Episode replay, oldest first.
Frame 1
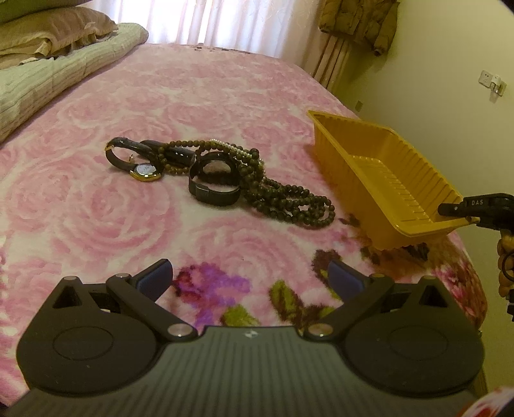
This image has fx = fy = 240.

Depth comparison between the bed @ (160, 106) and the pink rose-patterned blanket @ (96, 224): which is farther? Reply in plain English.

In terms of distance to the camera, between the bed @ (160, 106) and the pink rose-patterned blanket @ (96, 224) the larger belongs to the bed.

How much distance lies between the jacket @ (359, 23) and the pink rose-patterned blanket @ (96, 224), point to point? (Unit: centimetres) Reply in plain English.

Measured in 3D, the distance from the jacket @ (359, 23) to the pink rose-patterned blanket @ (96, 224) is 199.8 cm.

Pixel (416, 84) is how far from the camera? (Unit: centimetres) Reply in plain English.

The distance between the lens and pixel (416, 84) is 116.5 cm.

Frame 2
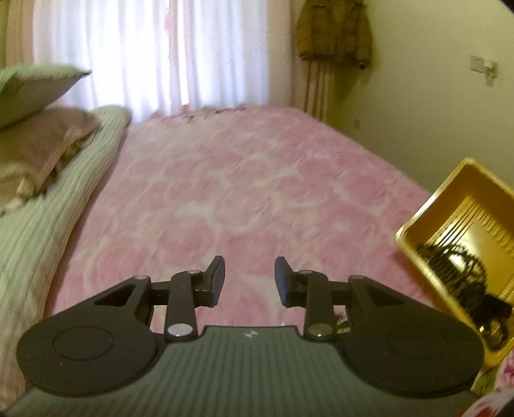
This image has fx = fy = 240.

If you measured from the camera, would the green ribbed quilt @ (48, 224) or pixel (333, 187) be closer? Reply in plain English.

Of pixel (333, 187) and the green ribbed quilt @ (48, 224), the one nearer the lens is the green ribbed quilt @ (48, 224).

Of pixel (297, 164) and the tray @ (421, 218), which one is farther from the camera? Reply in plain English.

Of the tray @ (421, 218) and pixel (297, 164), the one farther from the camera is pixel (297, 164).

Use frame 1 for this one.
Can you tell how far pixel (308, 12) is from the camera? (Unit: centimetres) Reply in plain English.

Pixel (308, 12) has a depth from the camera of 137.6 cm.

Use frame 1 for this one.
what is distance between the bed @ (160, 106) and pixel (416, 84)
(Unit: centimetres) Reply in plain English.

The distance from the bed @ (160, 106) to pixel (416, 84) is 160.2 cm.

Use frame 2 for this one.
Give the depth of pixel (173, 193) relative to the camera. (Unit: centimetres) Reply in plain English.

The range from the camera to pixel (173, 193) is 51.0 cm.

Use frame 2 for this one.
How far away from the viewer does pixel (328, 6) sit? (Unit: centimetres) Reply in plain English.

The estimated depth of pixel (328, 6) from the camera is 127.0 cm.

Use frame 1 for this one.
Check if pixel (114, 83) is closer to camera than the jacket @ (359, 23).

yes

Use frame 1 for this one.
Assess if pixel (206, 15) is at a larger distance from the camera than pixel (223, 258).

yes

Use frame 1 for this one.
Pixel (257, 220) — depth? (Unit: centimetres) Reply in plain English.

The depth of pixel (257, 220) is 24.3 cm.

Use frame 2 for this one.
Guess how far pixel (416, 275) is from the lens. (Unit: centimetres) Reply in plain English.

From where the picture was taken, pixel (416, 275) is about 28.9 cm away.

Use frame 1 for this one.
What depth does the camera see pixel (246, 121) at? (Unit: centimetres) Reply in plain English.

The depth at pixel (246, 121) is 43.1 cm.

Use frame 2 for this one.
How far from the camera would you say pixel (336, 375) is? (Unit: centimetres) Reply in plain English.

Pixel (336, 375) lies at roughly 4.2 cm from the camera.

